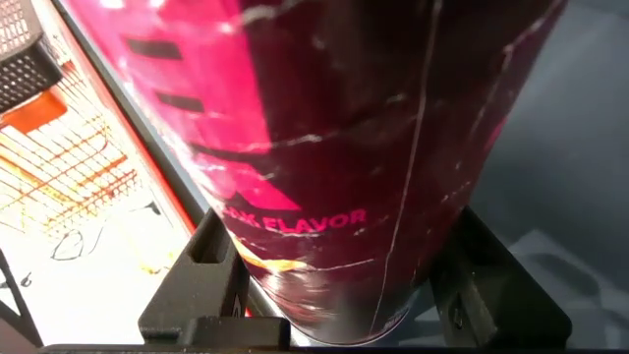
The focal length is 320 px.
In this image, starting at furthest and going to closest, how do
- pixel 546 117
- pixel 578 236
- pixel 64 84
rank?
pixel 64 84 → pixel 546 117 → pixel 578 236

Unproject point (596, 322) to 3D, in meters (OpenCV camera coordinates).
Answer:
(0.121, 0.062, 0.137)

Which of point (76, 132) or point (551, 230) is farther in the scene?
point (76, 132)

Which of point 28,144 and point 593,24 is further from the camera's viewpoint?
point 28,144

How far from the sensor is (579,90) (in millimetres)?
202

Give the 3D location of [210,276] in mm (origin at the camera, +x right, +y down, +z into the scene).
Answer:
(-26, 25, 81)

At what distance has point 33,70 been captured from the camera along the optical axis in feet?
1.515

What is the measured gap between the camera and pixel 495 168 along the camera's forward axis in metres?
0.184

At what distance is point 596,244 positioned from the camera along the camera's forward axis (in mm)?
153

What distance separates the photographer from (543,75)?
0.699 feet

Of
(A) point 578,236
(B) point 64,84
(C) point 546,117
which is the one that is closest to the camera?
(A) point 578,236

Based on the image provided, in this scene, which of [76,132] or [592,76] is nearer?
[592,76]

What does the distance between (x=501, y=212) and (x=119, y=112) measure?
293 mm

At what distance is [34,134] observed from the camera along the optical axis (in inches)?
21.36

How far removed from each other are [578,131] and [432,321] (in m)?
0.143

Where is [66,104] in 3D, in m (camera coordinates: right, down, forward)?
(-0.416, -0.120, 0.538)

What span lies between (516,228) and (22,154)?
0.743m

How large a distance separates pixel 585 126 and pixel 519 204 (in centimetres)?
6.9

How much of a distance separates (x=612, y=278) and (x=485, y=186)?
66 millimetres

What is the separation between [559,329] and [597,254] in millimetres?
117

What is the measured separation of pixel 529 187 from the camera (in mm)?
175

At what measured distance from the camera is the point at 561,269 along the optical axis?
0.493 feet

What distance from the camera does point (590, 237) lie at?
0.510 ft
